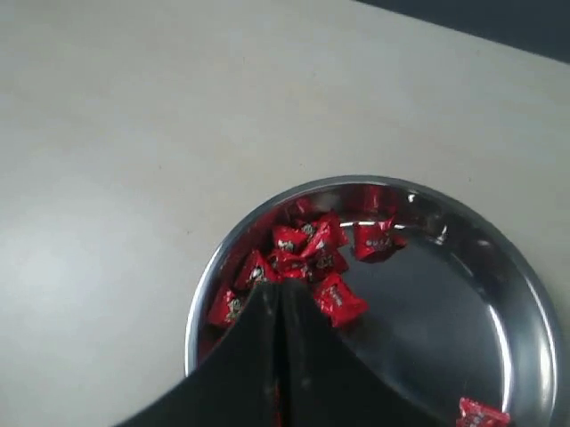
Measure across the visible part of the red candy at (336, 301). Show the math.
Actual span: about 3.3 cm
Opposite edges: (320, 284), (354, 319)
Apparent span = sqrt((354 - 320)^2 + (319 - 284)^2) = 49 px
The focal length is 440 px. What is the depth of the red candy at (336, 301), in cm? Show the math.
Depth = focal length * actual span / apparent span = 440 * 3.3 / 49 = 29.6 cm
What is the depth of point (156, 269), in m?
0.351
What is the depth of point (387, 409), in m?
0.063
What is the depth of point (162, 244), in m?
0.365
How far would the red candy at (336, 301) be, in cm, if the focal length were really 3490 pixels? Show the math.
Depth = focal length * actual span / apparent span = 3490 * 3.3 / 49 = 235.0 cm
